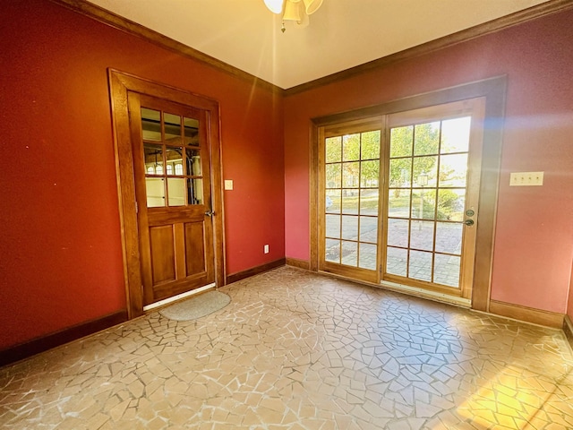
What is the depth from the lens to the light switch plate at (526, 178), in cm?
224.3
